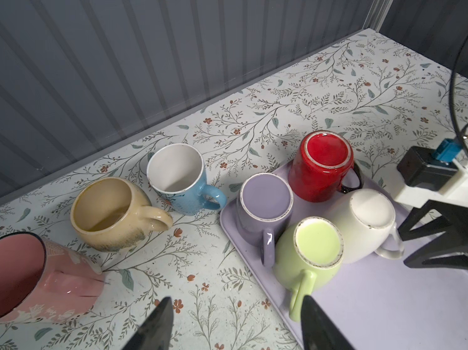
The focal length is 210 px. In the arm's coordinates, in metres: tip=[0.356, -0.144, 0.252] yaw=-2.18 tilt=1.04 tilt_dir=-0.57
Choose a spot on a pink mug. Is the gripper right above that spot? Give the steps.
Pink mug: pixel (27, 279)
Going straight down, the gripper lands at: (245, 325)
Offset right in the picture ≈ -0.286 m
Offset up in the picture ≈ 0.050 m
Picture right, in the arm's axes = (cos(yaw), sin(yaw)) = (cos(-2.18), sin(-2.18)) = (-0.572, -0.820)
Picture up, in the arm's axes = (-sin(yaw), cos(yaw)) = (0.820, -0.572)
Move = offset right × picture right + offset up × picture up = -0.286 × (-0.572, -0.820) + 0.050 × (0.820, -0.572) = (0.205, 0.206) m
Goal = tip + move = (0.356, -0.144) + (0.205, 0.206) = (0.561, 0.062) m
Distance to move = √(0.205² + 0.206²) = 0.291 m
Lined up (within 0.02 m)? 0.291 ≥ 0.02, so no
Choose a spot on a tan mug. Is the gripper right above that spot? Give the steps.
Tan mug: pixel (113, 214)
Going straight down, the gripper lands at: (245, 325)
Offset right in the picture ≈ -0.224 m
Offset up in the picture ≈ 0.156 m
Picture right, in the arm's axes = (cos(yaw), sin(yaw)) = (cos(-2.18), sin(-2.18)) = (-0.572, -0.820)
Picture up, in the arm's axes = (-sin(yaw), cos(yaw)) = (0.820, -0.572)
Move = offset right × picture right + offset up × picture up = -0.224 × (-0.572, -0.820) + 0.156 × (0.820, -0.572) = (0.256, 0.094) m
Goal = tip + move = (0.356, -0.144) + (0.256, 0.094) = (0.612, -0.050) m
Distance to move = √(0.256² + 0.094²) = 0.273 m
Lined up (within 0.02 m)? 0.273 ≥ 0.02, so no
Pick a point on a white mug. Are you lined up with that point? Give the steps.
White mug: pixel (362, 213)
Going straight down, the gripper lands at: (245, 325)
Offset right in the picture ≈ 0.147 m
Offset up in the picture ≈ 0.105 m
Picture right, in the arm's axes = (cos(yaw), sin(yaw)) = (cos(-2.18), sin(-2.18)) = (-0.572, -0.820)
Picture up, in the arm's axes = (-sin(yaw), cos(yaw)) = (0.820, -0.572)
Move = offset right × picture right + offset up × picture up = 0.147 × (-0.572, -0.820) + 0.105 × (0.820, -0.572) = (0.002, -0.181) m
Goal = tip + move = (0.356, -0.144) + (0.002, -0.181) = (0.358, -0.325) m
Distance to move = √(0.002² + (-0.181)²) = 0.181 m
Lined up (within 0.02 m)? 0.181 ≥ 0.02, so no
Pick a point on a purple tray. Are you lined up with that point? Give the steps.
Purple tray: pixel (422, 321)
Going straight down, the gripper lands at: (245, 325)
Offset right in the picture ≈ 0.242 m
Offset up in the picture ≈ 0.002 m
Picture right, in the arm's axes = (cos(yaw), sin(yaw)) = (cos(-2.18), sin(-2.18)) = (-0.572, -0.820)
Picture up, in the arm's axes = (-sin(yaw), cos(yaw)) = (0.820, -0.572)
Move = offset right × picture right + offset up × picture up = 0.242 × (-0.572, -0.820) + 0.002 × (0.820, -0.572) = (-0.137, -0.200) m
Goal = tip + move = (0.356, -0.144) + (-0.137, -0.200) = (0.219, -0.344) m
Distance to move = √((-0.137)² + (-0.200)²) = 0.242 m
Lined up (within 0.02 m)? 0.242 ≥ 0.02, so no
